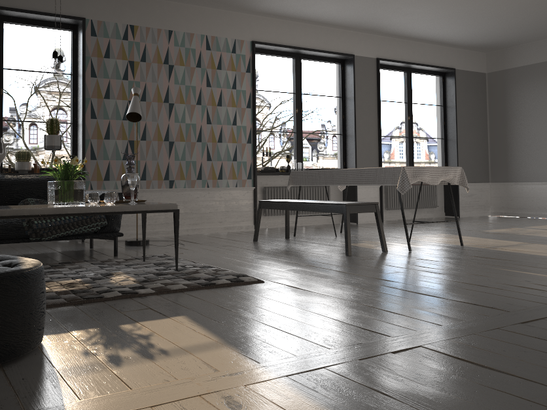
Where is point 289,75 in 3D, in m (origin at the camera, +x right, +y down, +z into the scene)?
(1.27, -10.23, 45.09)

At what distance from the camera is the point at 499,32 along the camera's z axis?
9019 mm

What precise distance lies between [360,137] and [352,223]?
4.41ft

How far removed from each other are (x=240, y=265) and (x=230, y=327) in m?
1.96

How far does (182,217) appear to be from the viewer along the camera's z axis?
292 inches

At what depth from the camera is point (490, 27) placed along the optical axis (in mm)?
8737

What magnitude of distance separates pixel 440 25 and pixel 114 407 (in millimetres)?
8163

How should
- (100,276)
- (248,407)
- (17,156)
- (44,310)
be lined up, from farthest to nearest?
(17,156)
(100,276)
(44,310)
(248,407)

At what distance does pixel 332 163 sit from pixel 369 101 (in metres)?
38.7

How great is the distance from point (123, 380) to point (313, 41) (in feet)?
23.7

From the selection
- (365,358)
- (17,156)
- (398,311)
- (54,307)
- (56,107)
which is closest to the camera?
(365,358)

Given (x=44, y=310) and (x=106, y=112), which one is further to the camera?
(x=106, y=112)

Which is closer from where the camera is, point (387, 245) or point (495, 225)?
point (387, 245)

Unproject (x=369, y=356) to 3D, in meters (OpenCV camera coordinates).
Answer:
(0.36, 0.56, 2.20)

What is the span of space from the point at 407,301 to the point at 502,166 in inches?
316

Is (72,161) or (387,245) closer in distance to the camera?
(72,161)

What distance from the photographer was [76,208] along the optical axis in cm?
386

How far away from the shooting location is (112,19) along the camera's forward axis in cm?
686

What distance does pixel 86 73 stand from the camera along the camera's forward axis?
673 centimetres

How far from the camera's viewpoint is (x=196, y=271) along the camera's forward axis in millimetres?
4142

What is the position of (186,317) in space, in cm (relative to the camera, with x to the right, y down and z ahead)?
(-42, 54, 288)

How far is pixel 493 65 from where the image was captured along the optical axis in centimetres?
1040

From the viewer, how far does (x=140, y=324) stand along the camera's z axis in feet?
9.01
